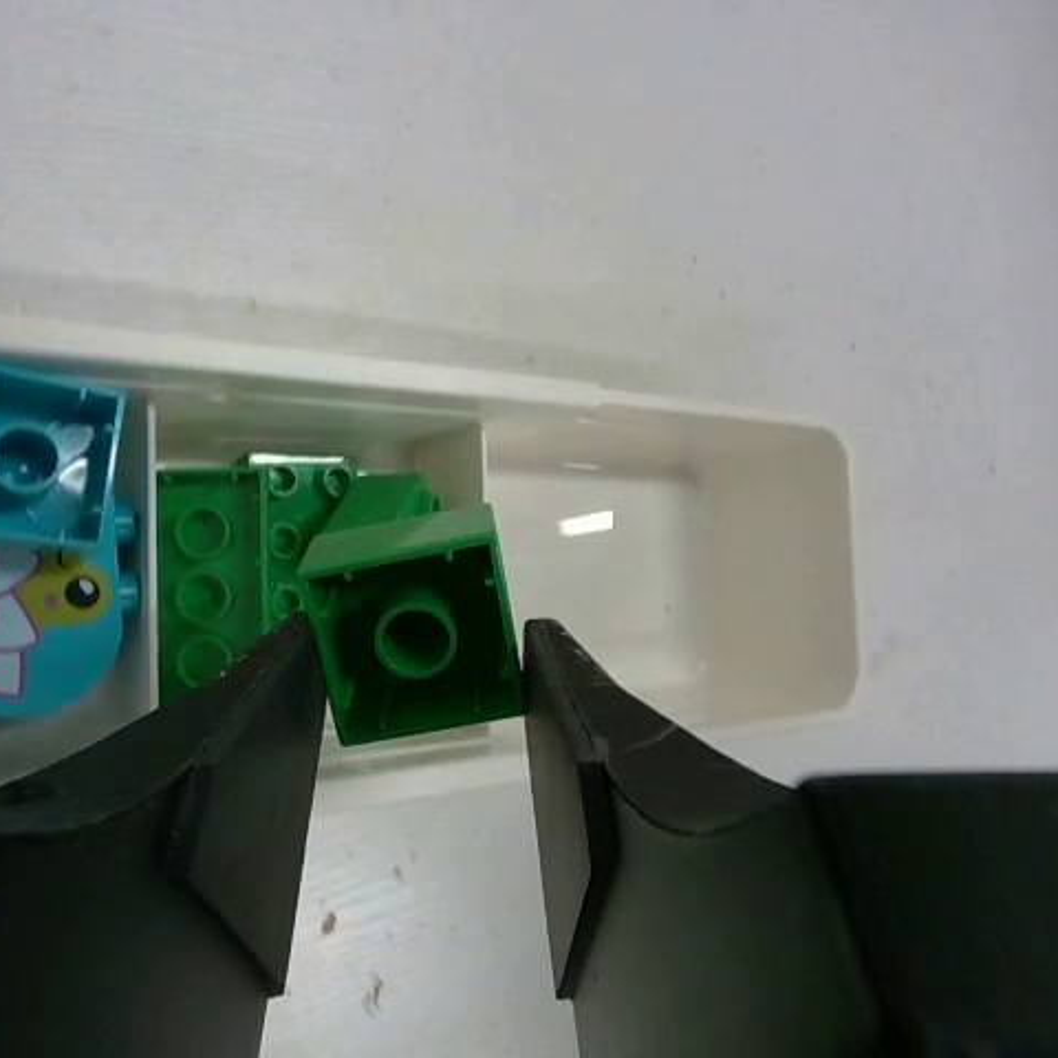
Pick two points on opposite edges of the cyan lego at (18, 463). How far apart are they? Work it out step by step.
Physical span ≈ 3.2 cm
Edge pixels: (9, 543), (30, 370)
Span in the image = √((30 - 9)² + (543 - 370)²) = 174 px
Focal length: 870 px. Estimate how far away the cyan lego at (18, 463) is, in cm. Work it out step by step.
Depth = focal length · physical span / span in the image = 870 · 3.2 / 174 = 16.0 cm
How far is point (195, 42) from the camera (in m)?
0.24
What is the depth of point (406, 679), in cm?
15.1
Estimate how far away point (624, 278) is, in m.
0.32
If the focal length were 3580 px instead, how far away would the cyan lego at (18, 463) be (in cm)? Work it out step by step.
Depth = focal length · physical span / span in the image = 3580 · 3.2 / 174 = 65.8 cm
